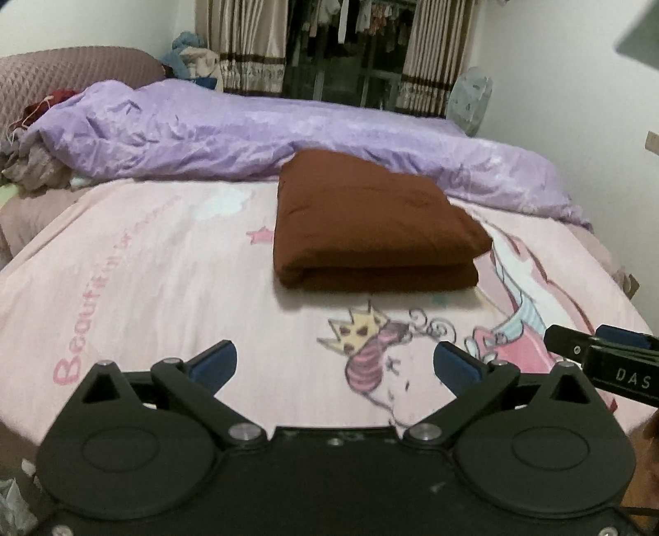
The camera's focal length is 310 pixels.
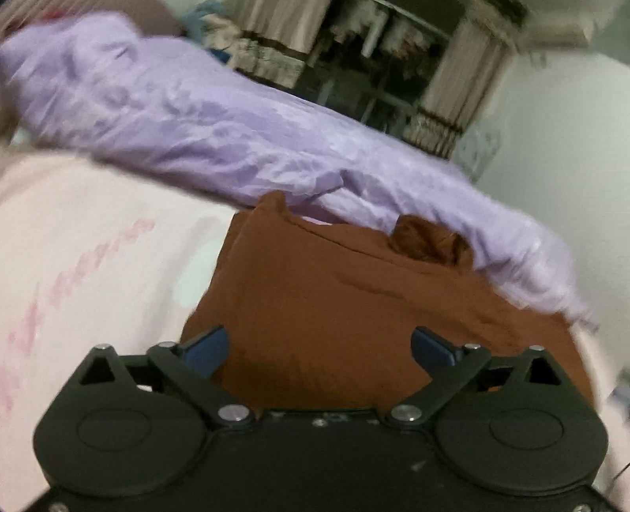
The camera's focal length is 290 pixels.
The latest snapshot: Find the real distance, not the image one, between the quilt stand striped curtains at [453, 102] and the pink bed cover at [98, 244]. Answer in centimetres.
My estimate is 260.5 cm.
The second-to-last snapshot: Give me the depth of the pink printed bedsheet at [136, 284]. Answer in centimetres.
That's 34.0 cm.
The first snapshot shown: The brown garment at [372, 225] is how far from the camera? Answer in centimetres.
36.5 cm, roughly.
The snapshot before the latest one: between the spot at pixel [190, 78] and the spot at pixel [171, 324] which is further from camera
I think the spot at pixel [190, 78].
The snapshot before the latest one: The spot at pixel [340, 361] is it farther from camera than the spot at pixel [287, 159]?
no
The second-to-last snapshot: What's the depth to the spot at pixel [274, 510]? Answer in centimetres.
Roughly 3.8 cm.
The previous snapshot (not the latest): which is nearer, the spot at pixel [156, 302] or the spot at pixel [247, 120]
The spot at pixel [156, 302] is closer to the camera.
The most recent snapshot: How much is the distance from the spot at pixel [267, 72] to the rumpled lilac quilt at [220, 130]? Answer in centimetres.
185.9 cm or so.
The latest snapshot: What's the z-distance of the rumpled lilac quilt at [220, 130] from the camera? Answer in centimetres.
Looks like 41.8 cm.
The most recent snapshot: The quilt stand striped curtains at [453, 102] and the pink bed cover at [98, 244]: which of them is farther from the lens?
The quilt stand striped curtains sits farther back.
